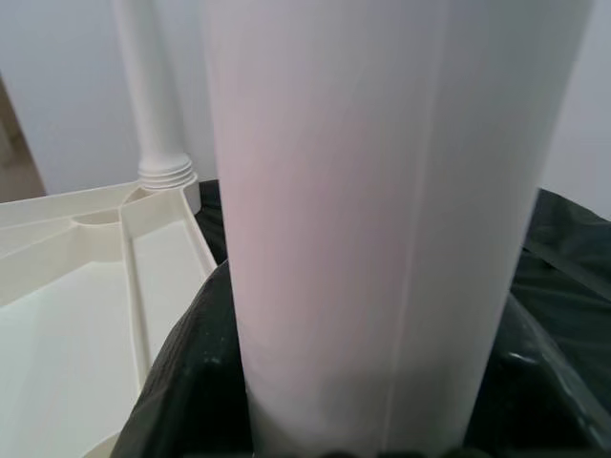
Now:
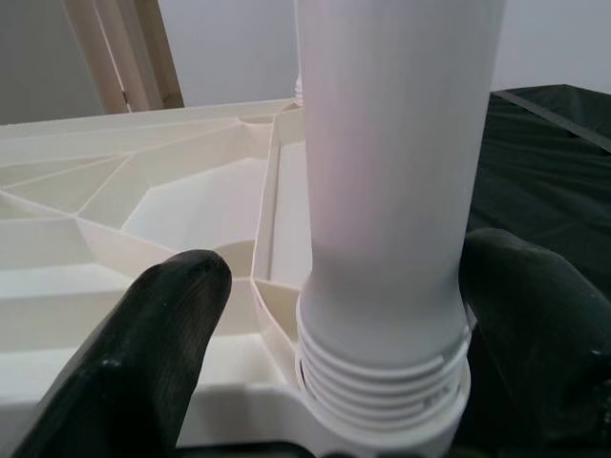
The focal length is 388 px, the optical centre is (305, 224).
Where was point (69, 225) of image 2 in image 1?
out of view
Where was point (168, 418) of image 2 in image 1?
on the gripper
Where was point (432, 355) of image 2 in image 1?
out of view
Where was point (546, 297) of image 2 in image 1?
on the gripper
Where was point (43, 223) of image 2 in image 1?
out of view
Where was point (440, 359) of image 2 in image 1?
out of view
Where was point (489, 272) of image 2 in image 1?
on the gripper
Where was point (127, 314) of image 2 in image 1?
on the gripper
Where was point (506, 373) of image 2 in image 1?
on the gripper
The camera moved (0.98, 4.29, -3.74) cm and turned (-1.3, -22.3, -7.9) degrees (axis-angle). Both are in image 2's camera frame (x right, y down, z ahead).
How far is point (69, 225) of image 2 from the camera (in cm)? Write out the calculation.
Same point in image 1: out of view, so can't triangulate
Estimated depth ~ 18.5 cm
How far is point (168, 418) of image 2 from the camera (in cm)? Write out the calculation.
Same point in image 1: it moves with the camera, so can't triangulate
Estimated depth ~ 6.7 cm
